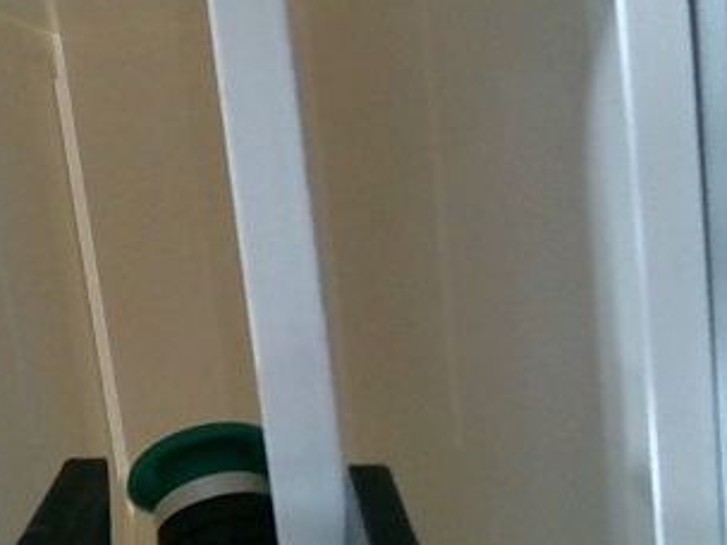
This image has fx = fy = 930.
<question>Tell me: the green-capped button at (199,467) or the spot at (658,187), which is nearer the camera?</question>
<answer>spot at (658,187)</answer>
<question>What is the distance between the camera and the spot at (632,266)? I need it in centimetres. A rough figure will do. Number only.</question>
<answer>17</answer>
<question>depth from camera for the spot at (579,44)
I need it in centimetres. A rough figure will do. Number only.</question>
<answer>17</answer>
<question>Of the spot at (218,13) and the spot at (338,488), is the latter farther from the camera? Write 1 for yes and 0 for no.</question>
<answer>1</answer>
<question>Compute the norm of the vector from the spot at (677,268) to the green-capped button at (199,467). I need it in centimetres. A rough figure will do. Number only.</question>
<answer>12</answer>
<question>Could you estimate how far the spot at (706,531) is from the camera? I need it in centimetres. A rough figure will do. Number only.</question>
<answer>17</answer>
